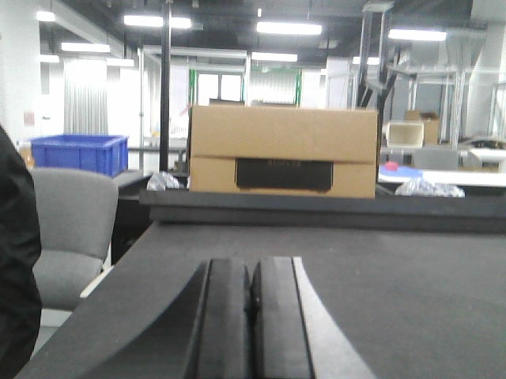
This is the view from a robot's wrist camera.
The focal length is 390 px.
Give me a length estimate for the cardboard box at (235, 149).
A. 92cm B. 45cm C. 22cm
B. 45cm

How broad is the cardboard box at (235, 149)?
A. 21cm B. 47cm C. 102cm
A. 21cm

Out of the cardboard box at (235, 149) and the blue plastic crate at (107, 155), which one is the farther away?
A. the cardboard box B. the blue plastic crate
B. the blue plastic crate

